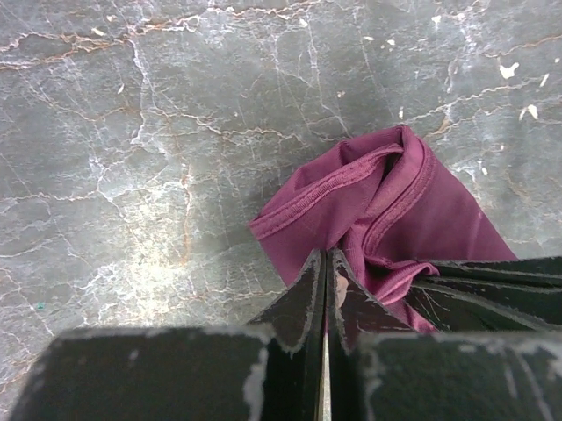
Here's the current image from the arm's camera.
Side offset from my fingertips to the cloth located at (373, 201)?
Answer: Right 1.9 cm.
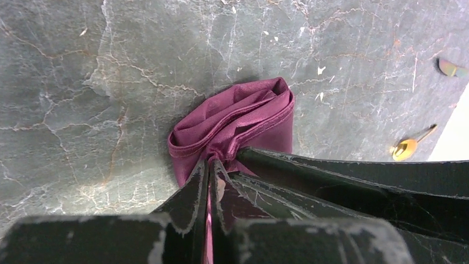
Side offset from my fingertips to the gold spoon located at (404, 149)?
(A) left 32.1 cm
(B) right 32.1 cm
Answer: B
